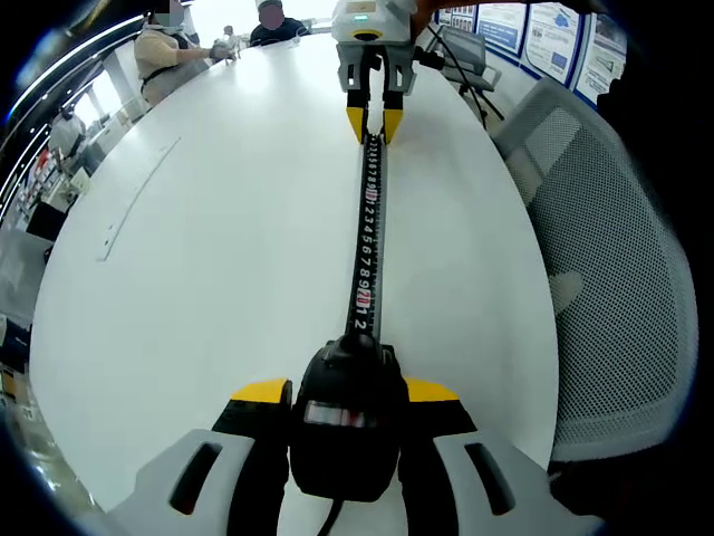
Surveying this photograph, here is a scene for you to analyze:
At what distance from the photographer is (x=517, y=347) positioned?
159mm

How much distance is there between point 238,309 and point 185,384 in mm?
88

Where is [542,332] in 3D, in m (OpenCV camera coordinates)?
(0.180, 0.056, 0.162)

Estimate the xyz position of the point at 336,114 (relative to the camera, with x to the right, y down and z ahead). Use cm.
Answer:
(-2.4, -25.1, 31.3)

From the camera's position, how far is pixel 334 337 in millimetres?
172

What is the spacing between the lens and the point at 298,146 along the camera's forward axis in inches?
10.82

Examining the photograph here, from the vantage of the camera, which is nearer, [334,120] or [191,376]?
[191,376]

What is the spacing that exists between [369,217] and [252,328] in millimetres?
141

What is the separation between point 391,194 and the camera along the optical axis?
230 mm

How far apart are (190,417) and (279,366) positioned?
0.103 metres

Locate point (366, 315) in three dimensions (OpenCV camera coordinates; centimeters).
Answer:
(1.1, 3.1, 17.3)

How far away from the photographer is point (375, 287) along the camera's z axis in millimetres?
183

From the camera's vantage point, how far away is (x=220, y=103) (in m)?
0.402

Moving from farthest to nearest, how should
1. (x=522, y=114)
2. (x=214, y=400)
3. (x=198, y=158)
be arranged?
(x=198, y=158) > (x=522, y=114) > (x=214, y=400)

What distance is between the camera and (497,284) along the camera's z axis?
0.607 ft

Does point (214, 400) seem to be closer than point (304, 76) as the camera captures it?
Yes

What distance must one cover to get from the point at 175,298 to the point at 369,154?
262mm

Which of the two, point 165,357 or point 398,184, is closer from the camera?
point 165,357

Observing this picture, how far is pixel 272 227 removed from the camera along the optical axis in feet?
0.711

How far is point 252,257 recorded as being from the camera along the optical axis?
0.203 meters

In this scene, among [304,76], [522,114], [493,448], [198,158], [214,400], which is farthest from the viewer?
[304,76]

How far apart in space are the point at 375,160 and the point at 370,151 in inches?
0.65

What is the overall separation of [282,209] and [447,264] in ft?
0.549
